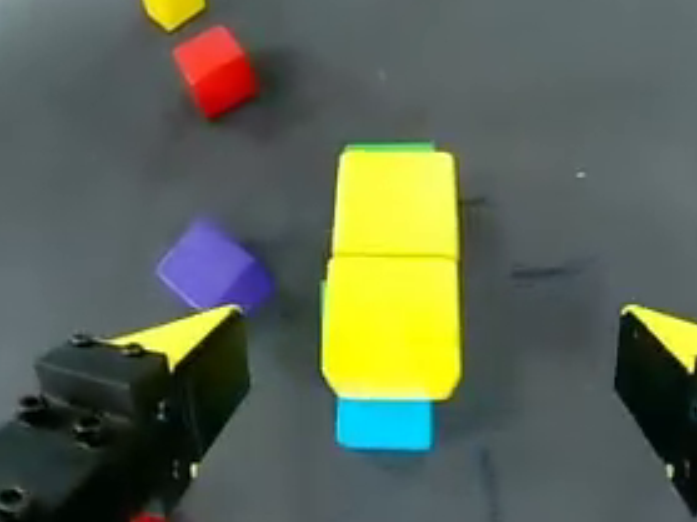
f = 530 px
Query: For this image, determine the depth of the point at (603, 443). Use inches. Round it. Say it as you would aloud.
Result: seven inches
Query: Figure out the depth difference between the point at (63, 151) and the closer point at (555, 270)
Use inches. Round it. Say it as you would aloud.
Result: two inches
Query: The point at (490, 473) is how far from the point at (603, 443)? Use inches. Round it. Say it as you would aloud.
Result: two inches
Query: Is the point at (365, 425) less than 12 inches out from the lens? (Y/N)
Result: Y
